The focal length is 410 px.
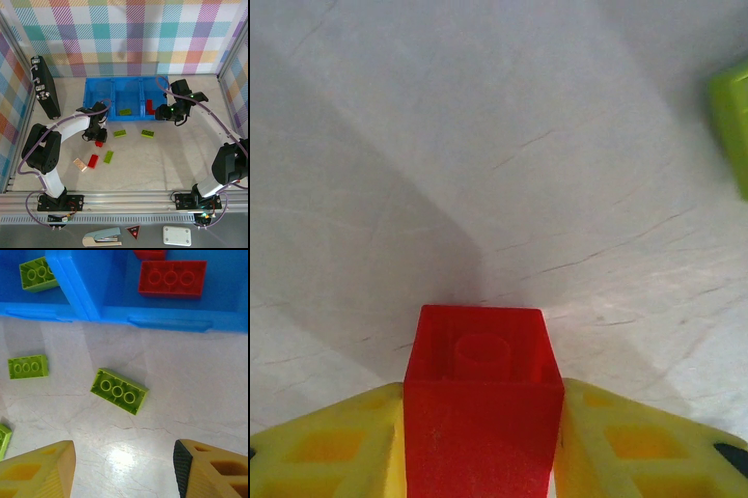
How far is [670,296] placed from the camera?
0.386 ft

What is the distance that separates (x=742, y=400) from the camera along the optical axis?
134 mm

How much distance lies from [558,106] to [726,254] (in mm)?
63

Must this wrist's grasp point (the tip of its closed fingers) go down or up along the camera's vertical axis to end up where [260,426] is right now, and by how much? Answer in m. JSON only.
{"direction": "down", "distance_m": 0.019}

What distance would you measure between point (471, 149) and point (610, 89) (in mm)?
35

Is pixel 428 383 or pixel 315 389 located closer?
pixel 428 383

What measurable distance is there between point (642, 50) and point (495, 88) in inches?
1.37

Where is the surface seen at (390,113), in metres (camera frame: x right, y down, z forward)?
(-0.025, -0.031, 0.093)

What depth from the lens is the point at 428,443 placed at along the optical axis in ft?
0.262

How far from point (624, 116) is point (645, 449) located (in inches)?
2.84

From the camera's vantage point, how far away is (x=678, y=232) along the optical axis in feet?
0.364

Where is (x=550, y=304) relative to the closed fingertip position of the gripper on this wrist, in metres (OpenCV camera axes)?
(0.018, -0.020, 0.022)

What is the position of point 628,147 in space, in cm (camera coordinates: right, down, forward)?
(3.2, -2.5, 10.2)

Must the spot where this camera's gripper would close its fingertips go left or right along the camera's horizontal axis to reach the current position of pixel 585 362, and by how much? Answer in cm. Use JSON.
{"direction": "right", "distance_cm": 3.0}

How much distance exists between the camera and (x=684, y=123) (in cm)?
10.1

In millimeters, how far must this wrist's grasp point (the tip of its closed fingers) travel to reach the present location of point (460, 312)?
23

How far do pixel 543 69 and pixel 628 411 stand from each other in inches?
2.92

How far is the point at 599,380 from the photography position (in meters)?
0.125

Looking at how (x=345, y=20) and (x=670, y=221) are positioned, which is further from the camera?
(x=670, y=221)

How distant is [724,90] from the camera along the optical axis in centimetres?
9.1

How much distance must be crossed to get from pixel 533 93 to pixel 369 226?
51 mm

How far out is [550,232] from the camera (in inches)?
4.22

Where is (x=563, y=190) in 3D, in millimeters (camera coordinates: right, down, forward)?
(16, -15, 104)

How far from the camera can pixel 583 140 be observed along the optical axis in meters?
0.100

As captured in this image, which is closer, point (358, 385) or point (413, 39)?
point (413, 39)
